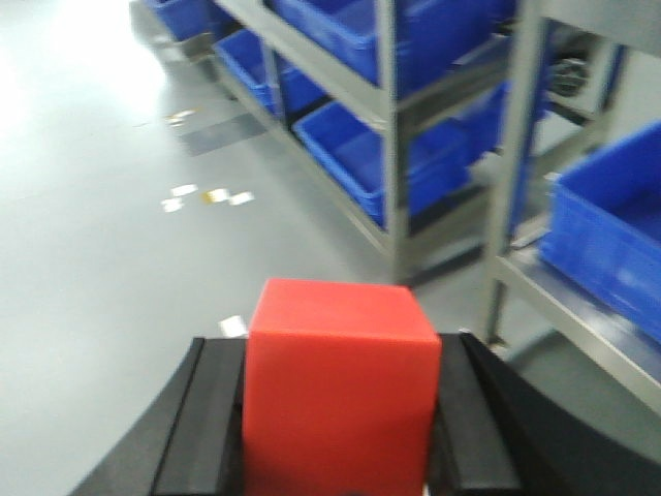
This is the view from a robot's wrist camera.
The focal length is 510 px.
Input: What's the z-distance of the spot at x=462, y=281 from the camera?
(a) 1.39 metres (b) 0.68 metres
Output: a
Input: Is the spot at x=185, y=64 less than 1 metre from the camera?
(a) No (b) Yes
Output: a
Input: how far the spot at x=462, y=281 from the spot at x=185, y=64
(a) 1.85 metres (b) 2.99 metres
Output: a
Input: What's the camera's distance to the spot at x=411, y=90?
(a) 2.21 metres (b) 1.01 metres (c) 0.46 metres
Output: b
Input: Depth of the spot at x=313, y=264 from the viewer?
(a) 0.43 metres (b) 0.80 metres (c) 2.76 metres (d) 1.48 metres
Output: d
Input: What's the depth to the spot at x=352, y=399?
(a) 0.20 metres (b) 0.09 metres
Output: b
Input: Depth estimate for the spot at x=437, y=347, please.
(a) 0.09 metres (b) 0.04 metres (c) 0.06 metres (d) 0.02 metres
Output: a
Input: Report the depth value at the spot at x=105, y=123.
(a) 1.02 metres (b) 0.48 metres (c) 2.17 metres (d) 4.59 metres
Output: c
